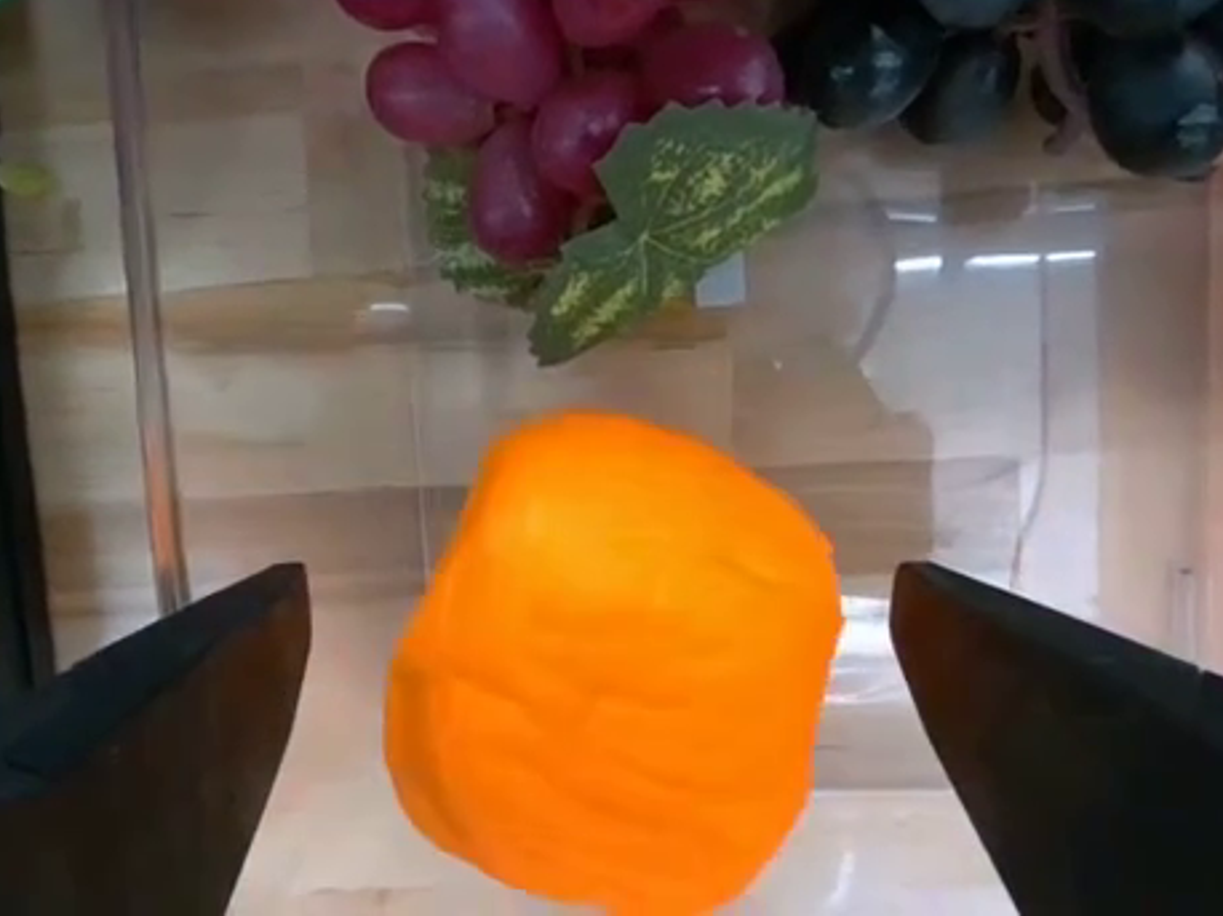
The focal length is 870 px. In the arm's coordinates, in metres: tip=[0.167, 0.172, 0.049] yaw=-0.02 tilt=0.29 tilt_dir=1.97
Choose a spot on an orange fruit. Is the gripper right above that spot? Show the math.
Orange fruit: at (618, 663)
Going straight down, the gripper lands at: (608, 594)
Gap right in the picture ≈ 0.002 m
Gap up in the picture ≈ -0.008 m
Picture right, in the arm's axes = (cos(yaw), sin(yaw)) = (cos(-0.02), sin(-0.02)) = (1.000, -0.020)
Picture up, in the arm's axes = (-sin(yaw), cos(yaw)) = (0.020, 1.000)
Move = gap right × picture right + gap up × picture up = 0.002 × (1.000, -0.020) + (-0.008) × (0.020, 1.000) = (0.002, -0.008) m
Target = tip + move = (0.167, 0.172) + (0.002, -0.008) = (0.169, 0.164) m
Length of the move = √(0.002² + (-0.008)²) = 0.008 m
Lined up (within 0.02 m)? 0.008 < 0.02, so yes
